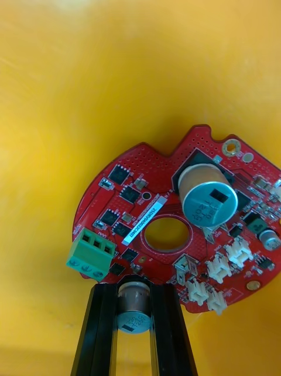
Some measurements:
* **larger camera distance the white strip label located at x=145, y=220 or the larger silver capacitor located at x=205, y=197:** white strip label
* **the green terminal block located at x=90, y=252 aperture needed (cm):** 1.6
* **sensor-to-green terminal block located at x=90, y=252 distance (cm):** 8.7
